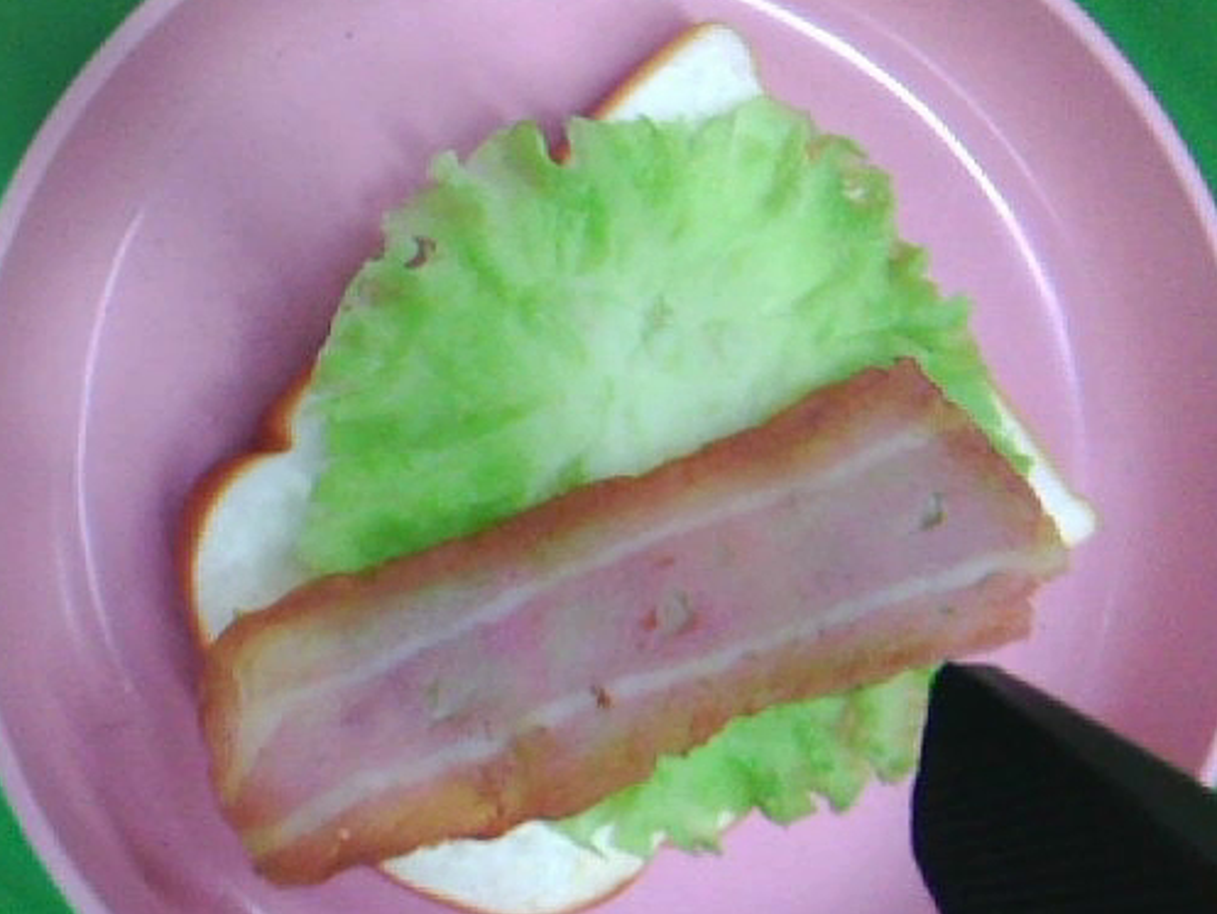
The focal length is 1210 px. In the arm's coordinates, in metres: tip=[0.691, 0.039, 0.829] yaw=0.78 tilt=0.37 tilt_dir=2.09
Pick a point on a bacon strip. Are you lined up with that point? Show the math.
Bacon strip: pixel (473, 687)
Where the gripper would land: (382, 646)
Gap right in the picture ≈ 0.013 m
Gap up in the picture ≈ -0.006 m
Picture right, in the arm's axes = (cos(yaw), sin(yaw)) = (cos(0.78), sin(0.78)) = (0.711, 0.703)
Picture up, in the arm's axes = (-sin(yaw), cos(yaw)) = (-0.703, 0.711)
Move = gap right × picture right + gap up × picture up = 0.013 × (0.711, 0.703) + (-0.006) × (-0.703, 0.711) = (0.013, 0.005) m
Target = tip + move = (0.691, 0.039) + (0.013, 0.005) = (0.704, 0.044) m
Length of the move = √(0.013² + 0.005²) = 0.014 m
Lined up (within 0.02 m)? 0.014 < 0.02, so yes
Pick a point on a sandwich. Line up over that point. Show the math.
Sandwich: pixel (625, 510)
Where the gripper would land: (382, 646)
Gap right in the picture ≈ 0.037 m
Gap up in the picture ≈ 0.021 m
Picture right, in the arm's axes = (cos(yaw), sin(yaw)) = (cos(0.78), sin(0.78)) = (0.711, 0.703)
Picture up, in the arm's axes = (-sin(yaw), cos(yaw)) = (-0.703, 0.711)
Move = gap right × picture right + gap up × picture up = 0.037 × (0.711, 0.703) + 0.021 × (-0.703, 0.711) = (0.012, 0.041) m
Target = tip + move = (0.691, 0.039) + (0.012, 0.041) = (0.703, 0.080) m
Length of the move = √(0.012² + 0.041²) = 0.043 m
Lined up before the move (within 0.02 m)? 0.043 ≥ 0.02, so no
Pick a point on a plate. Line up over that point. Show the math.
Plate: pixel (184, 224)
Where the gripper would land: (382, 646)
Gap right in the picture ≈ -0.032 m
Gap up in the picture ≈ 0.066 m
Picture right, in the arm's axes = (cos(yaw), sin(yaw)) = (cos(0.78), sin(0.78)) = (0.711, 0.703)
Picture up, in the arm's axes = (-sin(yaw), cos(yaw)) = (-0.703, 0.711)
Move = gap right × picture right + gap up × picture up = -0.032 × (0.711, 0.703) + 0.066 × (-0.703, 0.711) = (-0.069, 0.024) m
Target = tip + move = (0.691, 0.039) + (-0.069, 0.024) = (0.622, 0.063) m
Length of the move = √((-0.069)² + 0.024²) = 0.073 m
Lined up before the move (within 0.02 m)? 0.073 ≥ 0.02, so no
